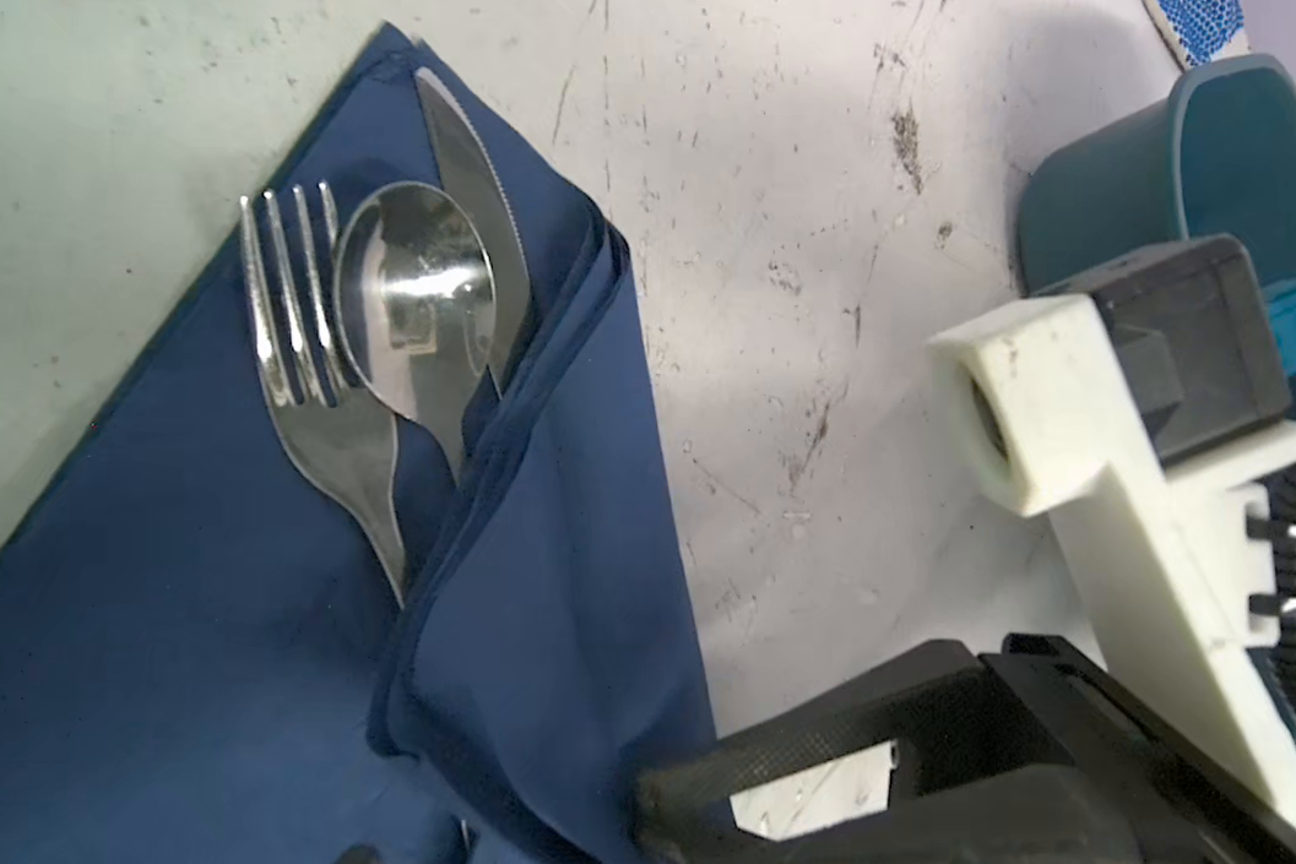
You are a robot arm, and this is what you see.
For a person standing where the camera is and facing the same way, which hand, right or left, is farther from the spoon @ 413,266? right
Which way does the spoon @ 413,266 travel if it's shoved outward, away from the photo's middle, right or left? left
